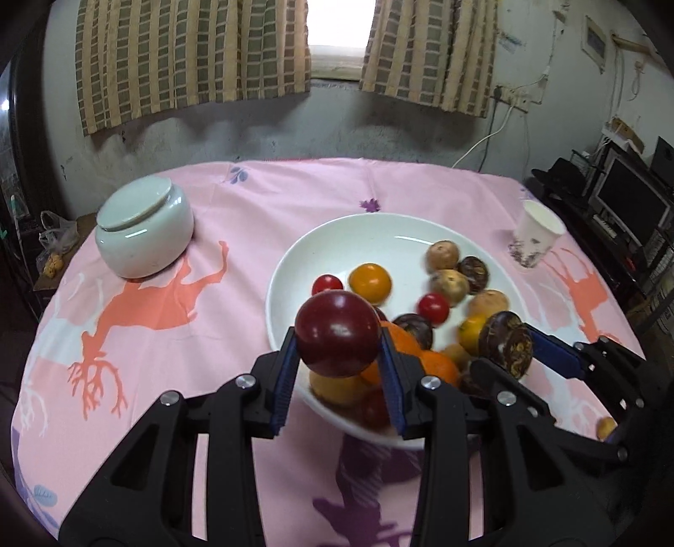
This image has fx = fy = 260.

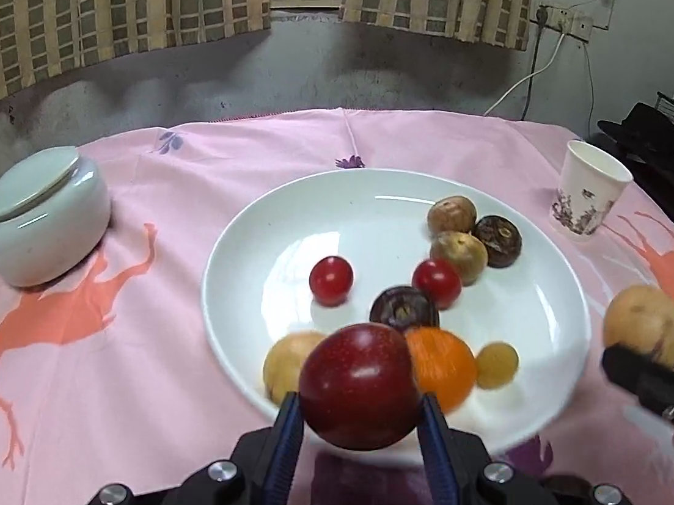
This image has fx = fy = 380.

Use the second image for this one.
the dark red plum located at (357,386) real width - 4 centimetres
